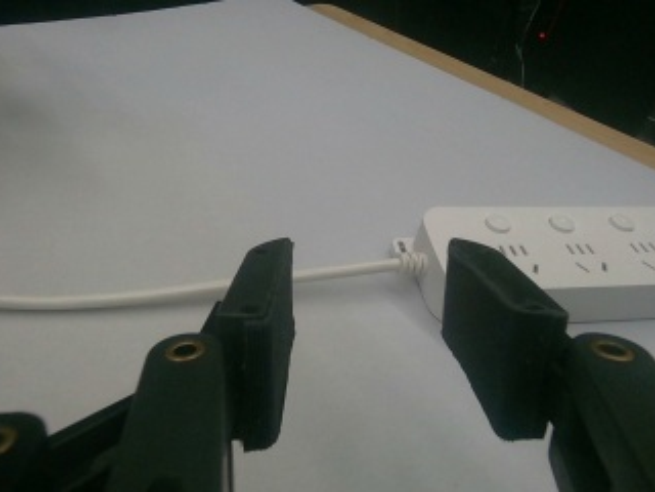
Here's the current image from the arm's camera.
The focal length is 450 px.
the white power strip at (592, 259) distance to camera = 25 cm
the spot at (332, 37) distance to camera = 56 cm
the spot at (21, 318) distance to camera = 21 cm
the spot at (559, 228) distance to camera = 26 cm
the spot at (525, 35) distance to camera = 169 cm
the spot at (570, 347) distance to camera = 7 cm
